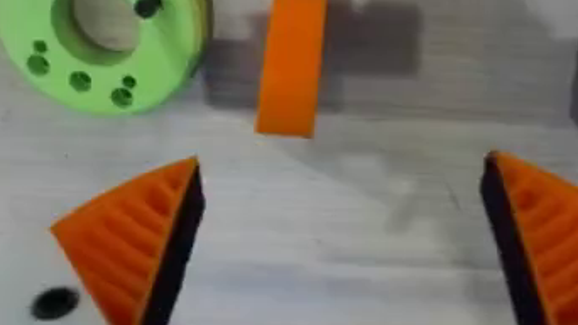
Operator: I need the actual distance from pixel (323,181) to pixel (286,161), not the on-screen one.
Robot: 0.022 m.
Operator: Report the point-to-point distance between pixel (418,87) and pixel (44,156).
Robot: 0.191 m.
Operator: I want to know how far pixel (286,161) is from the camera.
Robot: 0.314 m.
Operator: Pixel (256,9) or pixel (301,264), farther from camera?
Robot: Pixel (301,264).
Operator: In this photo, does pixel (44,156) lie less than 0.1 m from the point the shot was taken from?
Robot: No.
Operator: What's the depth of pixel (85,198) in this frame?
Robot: 0.333 m.
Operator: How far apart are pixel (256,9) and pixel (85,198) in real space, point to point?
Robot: 0.138 m.
